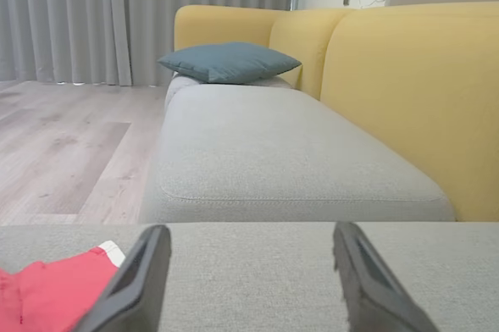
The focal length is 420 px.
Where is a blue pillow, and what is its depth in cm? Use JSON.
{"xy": [232, 62], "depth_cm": 171.2}
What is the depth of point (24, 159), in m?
1.731
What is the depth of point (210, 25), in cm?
273.3
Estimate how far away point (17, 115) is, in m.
2.396
